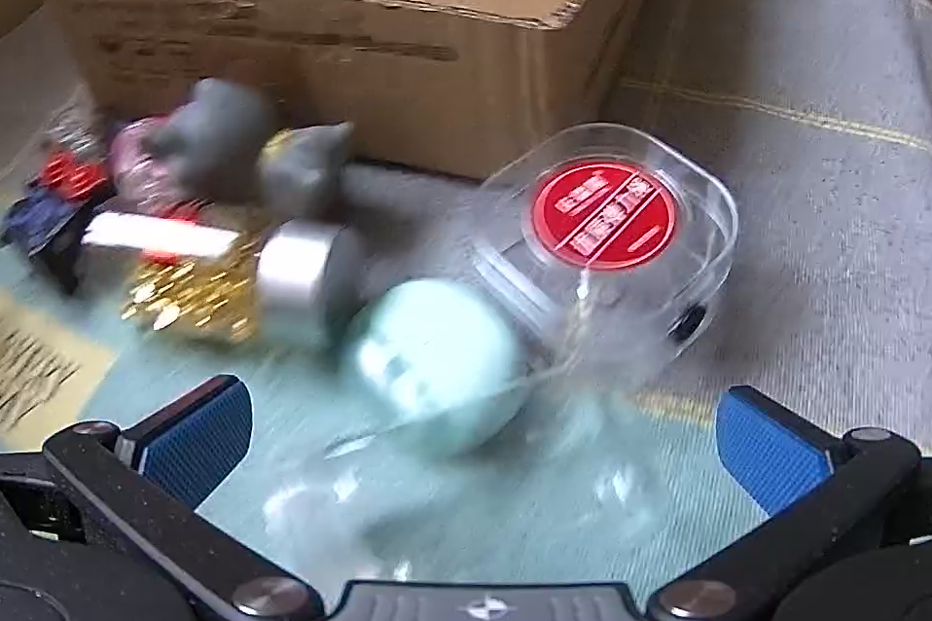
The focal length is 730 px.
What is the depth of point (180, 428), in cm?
10.2
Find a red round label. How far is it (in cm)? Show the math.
Location: (605, 216)
Endpoints: (531, 215), (676, 215)
Size in pixels = 676 - 531 = 145 px
True size ≈ 4.4 cm
Depth = focal length * true size / size in pixels = 730 * 4.4 / 145 = 22.2 cm
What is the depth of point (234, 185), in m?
0.24
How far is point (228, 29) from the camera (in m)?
0.26
